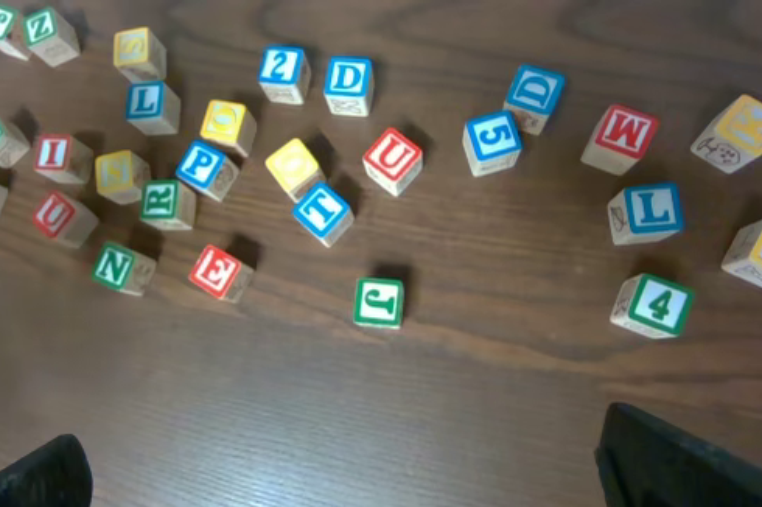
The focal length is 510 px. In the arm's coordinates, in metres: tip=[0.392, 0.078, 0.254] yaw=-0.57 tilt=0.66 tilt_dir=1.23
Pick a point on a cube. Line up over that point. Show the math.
Cube: at (644, 209)
Where the gripper would land: (392, 409)
Gap right in the image: about 0.158 m
Gap up in the image: about 0.123 m
Image right, in the arm's axes = (cos(yaw), sin(yaw)) = (cos(-0.57), sin(-0.57)) = (0.842, -0.540)
Image up, in the arm's axes = (-sin(yaw), cos(yaw)) = (0.540, 0.842)
Move = gap right * image right + gap up * image up = 0.158 * (0.842, -0.540) + 0.123 * (0.540, 0.842) = (0.199, 0.018) m
Target = tip + move = (0.392, 0.078) + (0.199, 0.018) = (0.591, 0.096) m
Distance to move = sqrt(0.199^2 + 0.018^2) = 0.200 m
Lined up before moving (within 0.02 m)? 0.200 >= 0.02, so no
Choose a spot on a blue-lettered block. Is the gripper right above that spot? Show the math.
Blue-lettered block: at (209, 171)
Where the gripper would land: (392, 409)
Gap right in the image: about -0.128 m
Gap up in the image: about 0.167 m
Image right, in the arm's axes = (cos(yaw), sin(yaw)) = (cos(-0.57), sin(-0.57)) = (0.842, -0.540)
Image up, in the arm's axes = (-sin(yaw), cos(yaw)) = (0.540, 0.842)
Move = gap right * image right + gap up * image up = -0.128 * (0.842, -0.540) + 0.167 * (0.540, 0.842) = (-0.018, 0.210) m
Target = tip + move = (0.392, 0.078) + (-0.018, 0.210) = (0.374, 0.288) m
Distance to move = sqrt((-0.018)^2 + 0.210^2) = 0.211 m
Lined up (within 0.02 m)? 0.211 >= 0.02, so no
